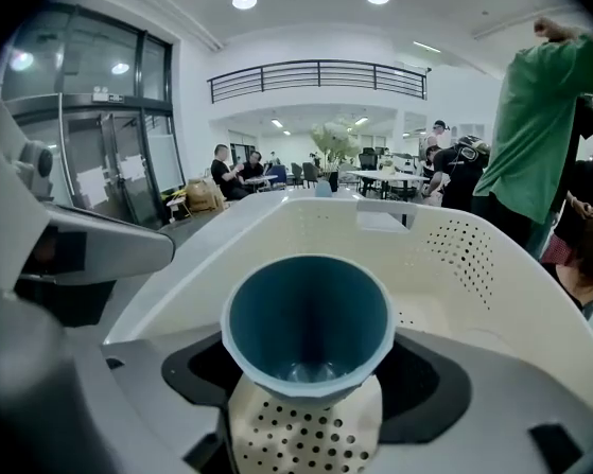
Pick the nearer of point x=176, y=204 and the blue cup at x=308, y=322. the blue cup at x=308, y=322
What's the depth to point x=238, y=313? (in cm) 6.8 cm
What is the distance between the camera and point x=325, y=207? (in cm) 19.2 cm
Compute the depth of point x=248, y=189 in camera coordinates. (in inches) 101.3 in
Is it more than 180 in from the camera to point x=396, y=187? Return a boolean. false
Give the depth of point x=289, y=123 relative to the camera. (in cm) 453.1 cm
